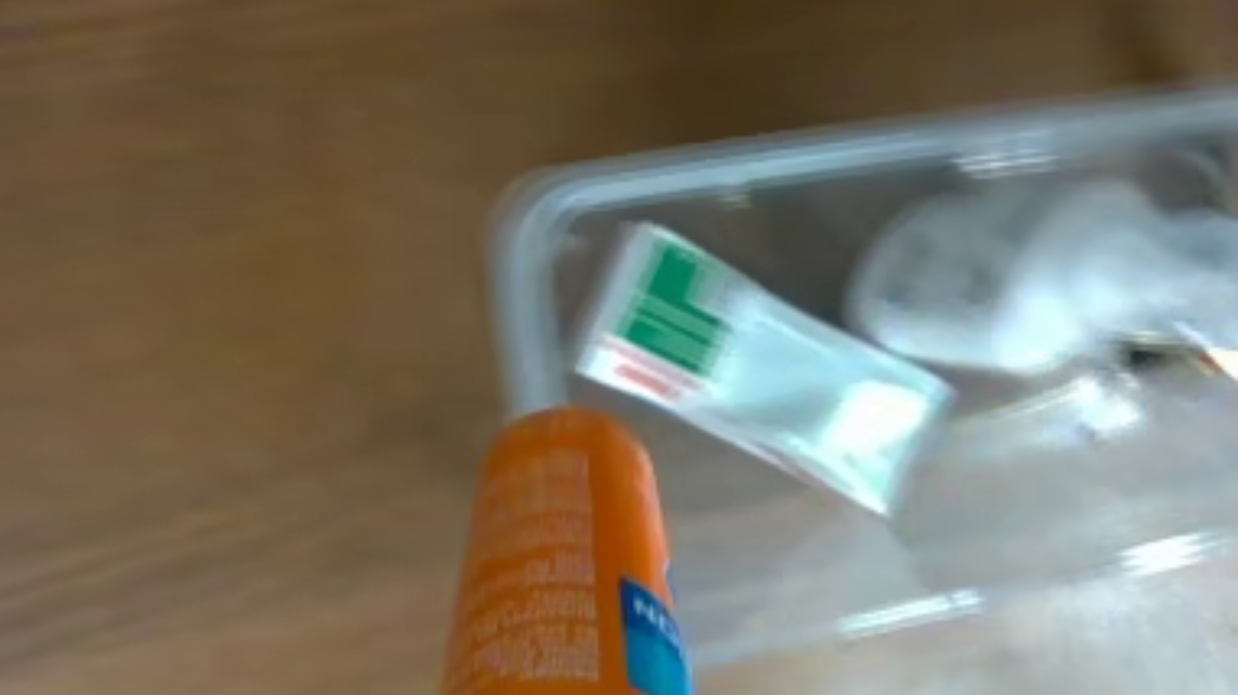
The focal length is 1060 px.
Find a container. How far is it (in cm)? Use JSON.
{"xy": [1112, 469], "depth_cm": 42.0}
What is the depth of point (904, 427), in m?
0.359
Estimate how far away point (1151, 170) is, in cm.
39.7
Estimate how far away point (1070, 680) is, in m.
0.435
